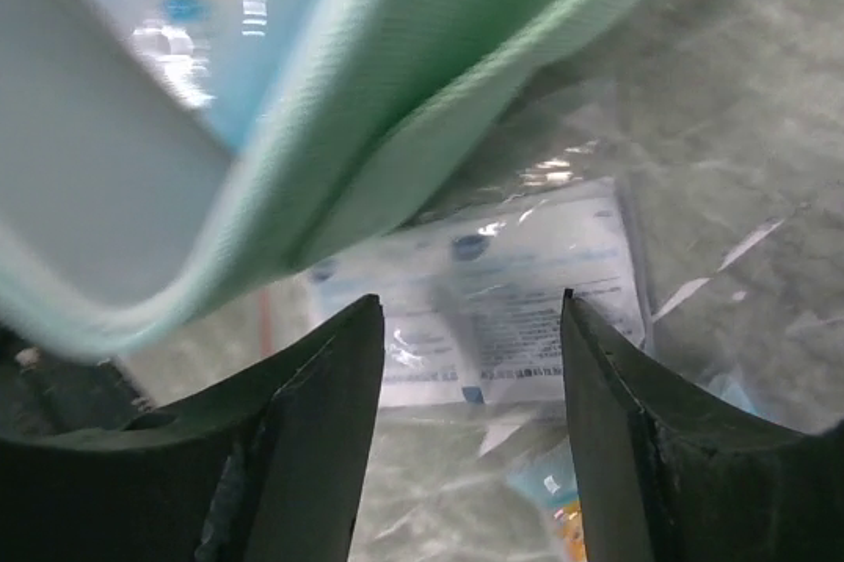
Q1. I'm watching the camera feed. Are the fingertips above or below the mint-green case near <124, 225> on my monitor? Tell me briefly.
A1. In the shot, the fingertips are below the mint-green case near <124, 225>.

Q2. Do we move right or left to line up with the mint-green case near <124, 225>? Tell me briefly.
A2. The mint-green case near <124, 225> is positioned to the gripper's left.

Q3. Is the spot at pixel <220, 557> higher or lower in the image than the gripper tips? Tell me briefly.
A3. The spot at pixel <220, 557> is lower in the image.

